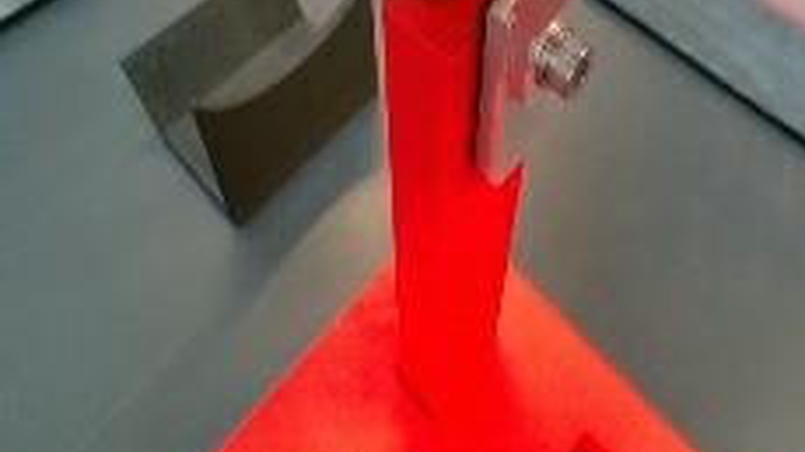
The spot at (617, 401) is 50 millimeters above the tabletop.
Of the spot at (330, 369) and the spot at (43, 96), the spot at (330, 369) is higher.
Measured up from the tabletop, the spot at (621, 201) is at 0 millimeters.
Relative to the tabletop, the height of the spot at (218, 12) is 31 millimeters.
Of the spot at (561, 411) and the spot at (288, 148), the spot at (288, 148) is lower.
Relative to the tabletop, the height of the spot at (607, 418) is 50 millimeters.
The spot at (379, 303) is 50 millimeters above the tabletop.
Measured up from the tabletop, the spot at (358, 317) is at 50 millimeters.
